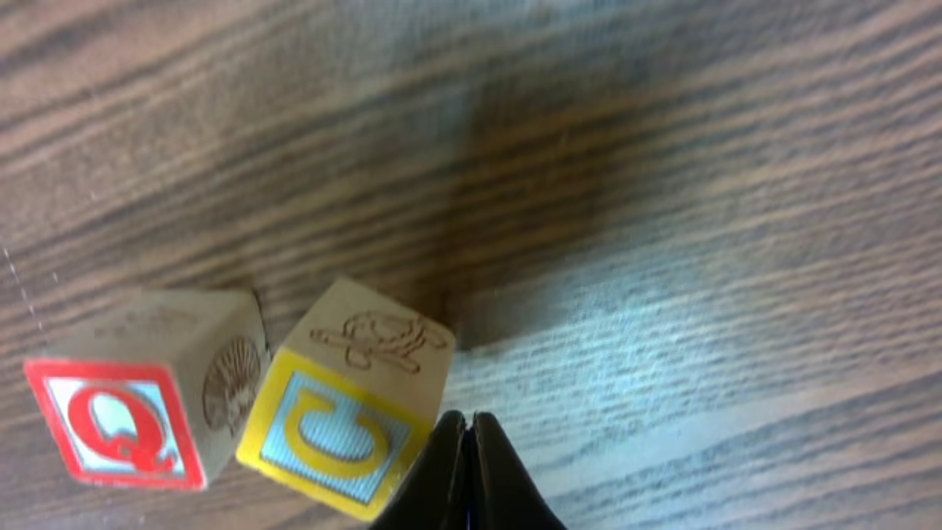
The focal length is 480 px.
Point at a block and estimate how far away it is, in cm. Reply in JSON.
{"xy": [144, 384], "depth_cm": 8.6}
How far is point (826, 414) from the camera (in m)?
0.107
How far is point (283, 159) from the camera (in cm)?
9.8
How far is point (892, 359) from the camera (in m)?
0.100
